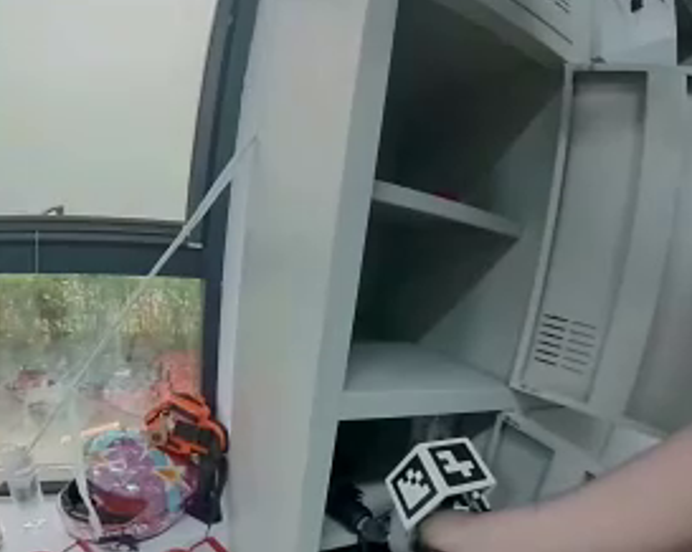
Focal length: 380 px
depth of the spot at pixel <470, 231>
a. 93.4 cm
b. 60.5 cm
b
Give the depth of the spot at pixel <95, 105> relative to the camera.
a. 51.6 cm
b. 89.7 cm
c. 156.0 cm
b
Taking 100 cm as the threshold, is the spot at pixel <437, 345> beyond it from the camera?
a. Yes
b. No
b
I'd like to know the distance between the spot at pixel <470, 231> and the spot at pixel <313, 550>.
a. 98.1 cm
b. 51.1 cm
b
